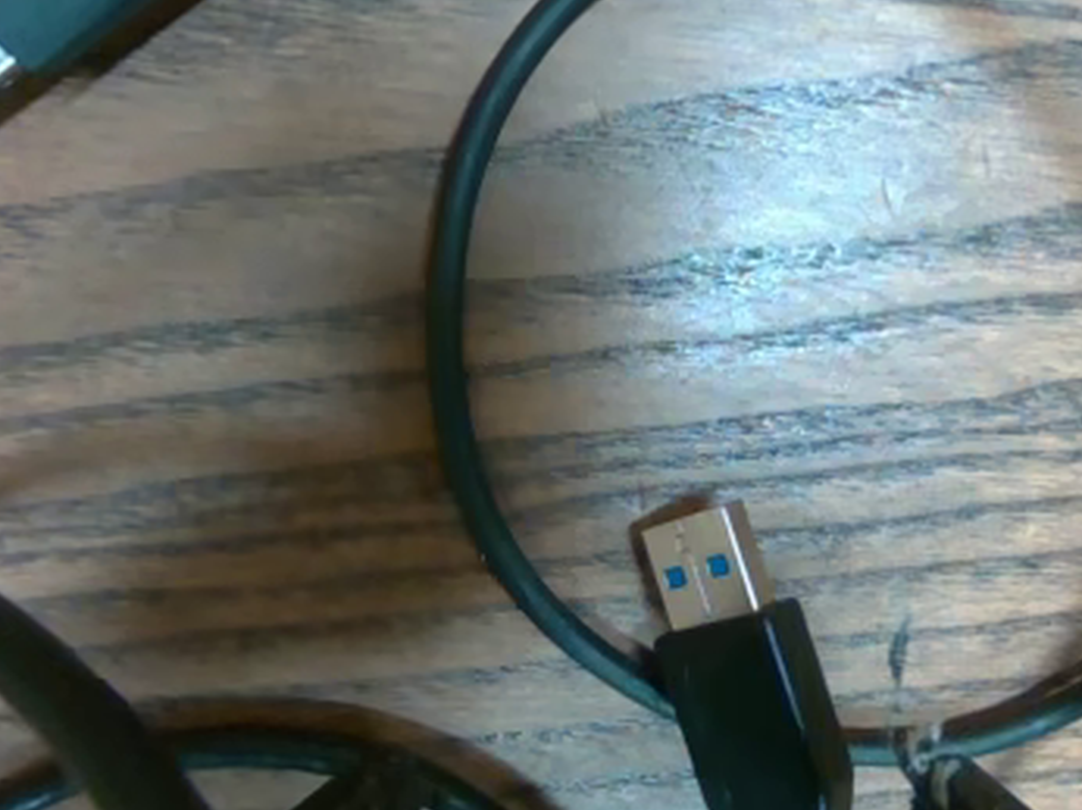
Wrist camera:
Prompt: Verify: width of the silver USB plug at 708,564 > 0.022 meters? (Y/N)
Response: N

